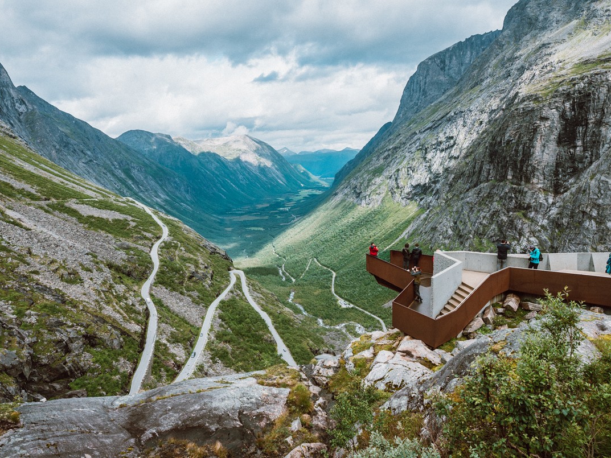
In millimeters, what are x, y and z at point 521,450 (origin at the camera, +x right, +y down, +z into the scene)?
(3803, 3911, 5082)

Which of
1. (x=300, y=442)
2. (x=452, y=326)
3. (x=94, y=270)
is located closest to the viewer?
(x=300, y=442)

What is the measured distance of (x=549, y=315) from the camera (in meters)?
6.96

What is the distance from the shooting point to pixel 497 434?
5653 mm

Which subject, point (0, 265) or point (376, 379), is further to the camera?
point (0, 265)

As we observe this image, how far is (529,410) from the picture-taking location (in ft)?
16.6

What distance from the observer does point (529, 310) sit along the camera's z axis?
619 inches

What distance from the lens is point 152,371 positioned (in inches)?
1376

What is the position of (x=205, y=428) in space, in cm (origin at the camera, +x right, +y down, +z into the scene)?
(-431, 864, 1276)

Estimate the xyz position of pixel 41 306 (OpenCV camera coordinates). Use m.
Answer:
(-29.30, 8.69, 33.10)

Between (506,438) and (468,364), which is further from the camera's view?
(468,364)

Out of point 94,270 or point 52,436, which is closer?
point 52,436

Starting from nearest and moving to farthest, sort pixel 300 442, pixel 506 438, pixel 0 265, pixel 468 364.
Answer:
1. pixel 506 438
2. pixel 468 364
3. pixel 300 442
4. pixel 0 265

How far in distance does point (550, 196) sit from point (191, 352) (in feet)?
269

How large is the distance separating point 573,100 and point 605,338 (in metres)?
83.8

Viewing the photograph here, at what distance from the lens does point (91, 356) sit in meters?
31.9

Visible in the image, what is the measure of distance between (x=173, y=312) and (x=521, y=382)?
52.7 m

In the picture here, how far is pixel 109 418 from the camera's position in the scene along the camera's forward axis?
43.0ft

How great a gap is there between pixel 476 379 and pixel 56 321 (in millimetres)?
40797

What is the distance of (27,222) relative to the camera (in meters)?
52.4

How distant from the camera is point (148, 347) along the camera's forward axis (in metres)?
38.6

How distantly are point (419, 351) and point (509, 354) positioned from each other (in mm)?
5796

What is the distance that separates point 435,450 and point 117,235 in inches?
2993
